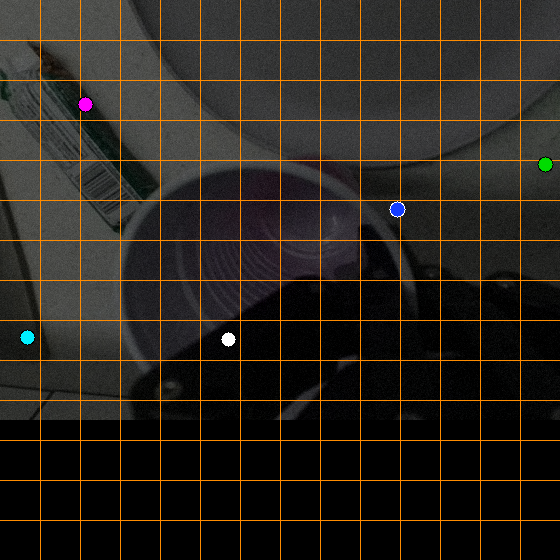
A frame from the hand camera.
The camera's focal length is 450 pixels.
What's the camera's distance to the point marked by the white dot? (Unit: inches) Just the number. 3.9
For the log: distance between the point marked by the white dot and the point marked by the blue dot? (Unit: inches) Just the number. 8.5
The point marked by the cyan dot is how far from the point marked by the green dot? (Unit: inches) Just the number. 16.6
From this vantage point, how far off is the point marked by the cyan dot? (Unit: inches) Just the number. 15.5
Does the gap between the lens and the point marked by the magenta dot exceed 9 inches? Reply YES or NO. YES
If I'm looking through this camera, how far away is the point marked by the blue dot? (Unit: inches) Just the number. 11.5
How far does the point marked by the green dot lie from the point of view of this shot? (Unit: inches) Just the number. 10.4
